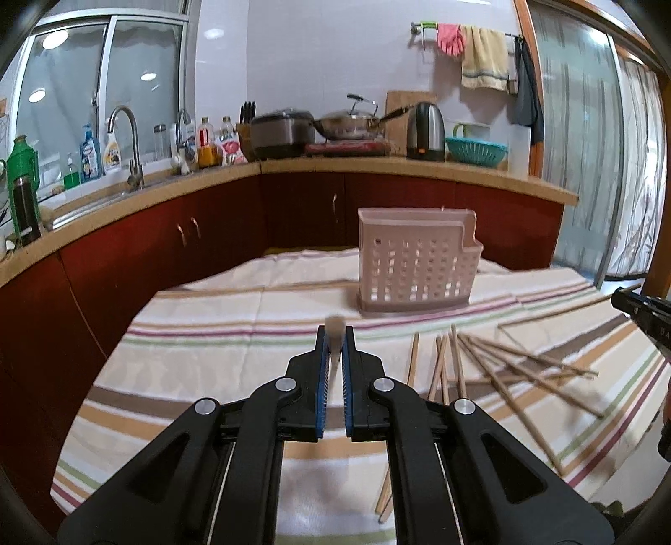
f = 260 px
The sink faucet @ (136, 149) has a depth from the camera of 75.7cm.
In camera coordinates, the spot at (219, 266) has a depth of 82.9cm.
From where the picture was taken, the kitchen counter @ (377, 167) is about 74.8cm away.
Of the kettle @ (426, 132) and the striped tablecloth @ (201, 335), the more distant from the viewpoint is the kettle.
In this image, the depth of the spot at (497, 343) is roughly 29.7cm.
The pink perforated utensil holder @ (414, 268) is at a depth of 33.9cm.
